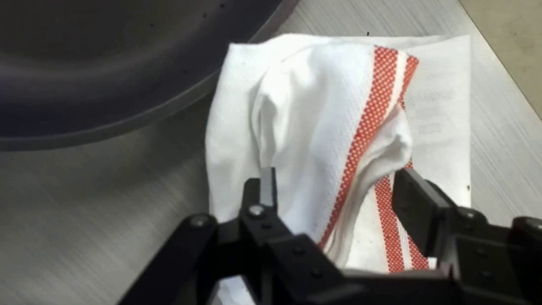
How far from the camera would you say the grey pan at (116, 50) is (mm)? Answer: 211 mm or so.
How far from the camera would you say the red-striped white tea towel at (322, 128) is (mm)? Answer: 158 mm or so.
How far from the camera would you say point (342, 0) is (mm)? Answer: 217 mm or so.
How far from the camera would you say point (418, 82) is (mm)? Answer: 226 mm or so.
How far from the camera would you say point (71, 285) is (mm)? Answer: 239 mm or so.
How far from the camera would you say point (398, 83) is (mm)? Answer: 154 mm or so.
